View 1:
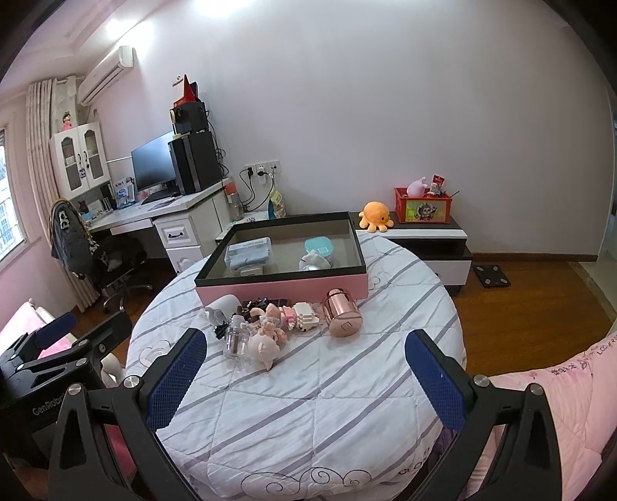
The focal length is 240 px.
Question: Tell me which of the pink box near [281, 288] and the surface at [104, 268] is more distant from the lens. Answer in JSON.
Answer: {"value": "surface at [104, 268]"}

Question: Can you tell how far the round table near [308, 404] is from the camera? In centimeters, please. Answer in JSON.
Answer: {"value_cm": 22.4}

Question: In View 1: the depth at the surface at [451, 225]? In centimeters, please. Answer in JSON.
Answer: {"value_cm": 119.2}

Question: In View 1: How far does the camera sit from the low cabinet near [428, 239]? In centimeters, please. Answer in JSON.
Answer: {"value_cm": 113.4}

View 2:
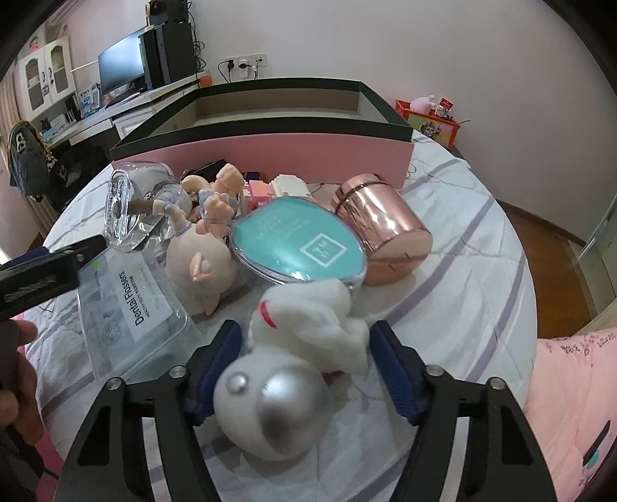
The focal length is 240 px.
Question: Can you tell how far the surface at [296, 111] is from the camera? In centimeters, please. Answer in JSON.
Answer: {"value_cm": 31.6}

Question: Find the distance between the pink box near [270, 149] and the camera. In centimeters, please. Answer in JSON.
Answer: {"value_cm": 17.0}

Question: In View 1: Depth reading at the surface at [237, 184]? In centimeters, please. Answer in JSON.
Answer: {"value_cm": 156.3}

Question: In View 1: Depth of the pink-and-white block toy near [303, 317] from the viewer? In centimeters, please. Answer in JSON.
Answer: {"value_cm": 31.8}

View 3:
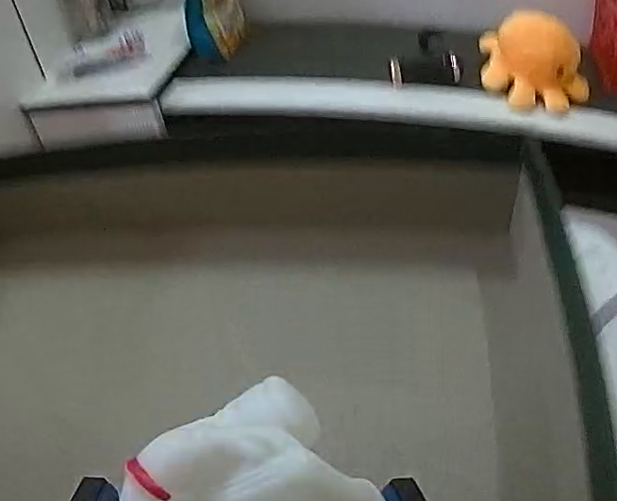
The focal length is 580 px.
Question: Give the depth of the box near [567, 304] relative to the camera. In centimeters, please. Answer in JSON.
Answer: {"value_cm": 16.8}

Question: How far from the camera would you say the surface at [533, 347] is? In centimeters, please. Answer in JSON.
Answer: {"value_cm": 19.4}

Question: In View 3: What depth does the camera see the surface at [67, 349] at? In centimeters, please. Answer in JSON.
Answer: {"value_cm": 22.5}

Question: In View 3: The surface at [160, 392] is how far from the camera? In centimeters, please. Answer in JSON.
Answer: {"value_cm": 20.8}

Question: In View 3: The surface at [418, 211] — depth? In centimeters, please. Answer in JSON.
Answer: {"value_cm": 24.4}

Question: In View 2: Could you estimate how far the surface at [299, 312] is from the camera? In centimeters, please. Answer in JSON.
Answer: {"value_cm": 8.2}

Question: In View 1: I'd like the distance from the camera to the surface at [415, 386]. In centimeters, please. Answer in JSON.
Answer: {"value_cm": 21.7}

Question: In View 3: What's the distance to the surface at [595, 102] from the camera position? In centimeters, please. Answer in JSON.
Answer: {"value_cm": 91.5}

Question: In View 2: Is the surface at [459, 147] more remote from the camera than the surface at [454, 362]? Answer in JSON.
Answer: {"value": true}

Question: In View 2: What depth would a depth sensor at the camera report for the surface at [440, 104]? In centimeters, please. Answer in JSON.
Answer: {"value_cm": 94.8}

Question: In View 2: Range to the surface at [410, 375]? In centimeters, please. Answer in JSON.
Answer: {"value_cm": 7.0}

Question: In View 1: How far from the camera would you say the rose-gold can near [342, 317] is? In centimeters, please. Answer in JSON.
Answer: {"value_cm": 28.3}

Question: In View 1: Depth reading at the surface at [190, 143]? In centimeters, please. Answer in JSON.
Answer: {"value_cm": 113.8}

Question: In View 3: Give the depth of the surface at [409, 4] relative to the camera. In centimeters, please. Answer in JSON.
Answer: {"value_cm": 113.8}

